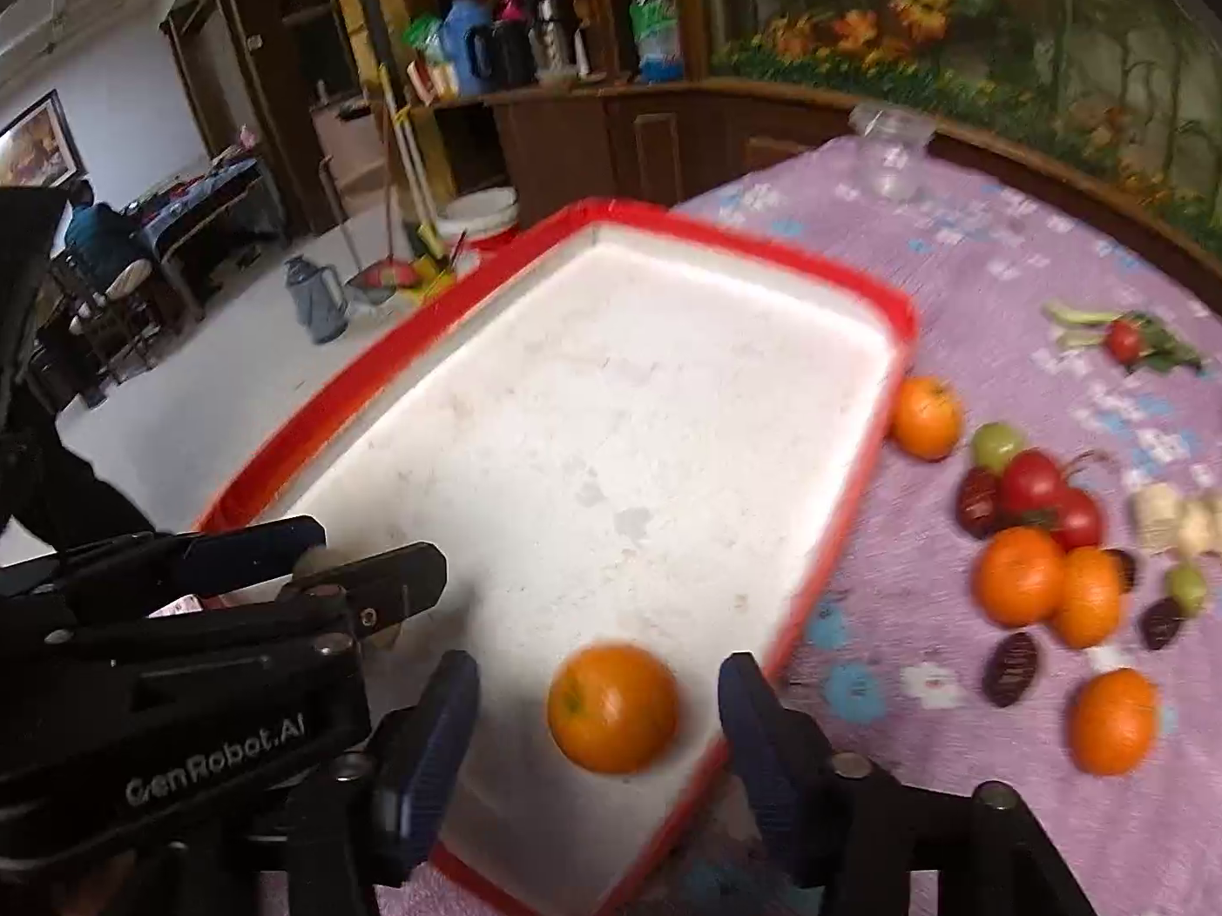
The estimated depth of the glossy dark round fruit at 1014,662 from the camera is 13 cm.
The small orange at 612,701 is roughly 3 cm across.
Measured from the camera, the small orange at 612,701 is 13 cm away.
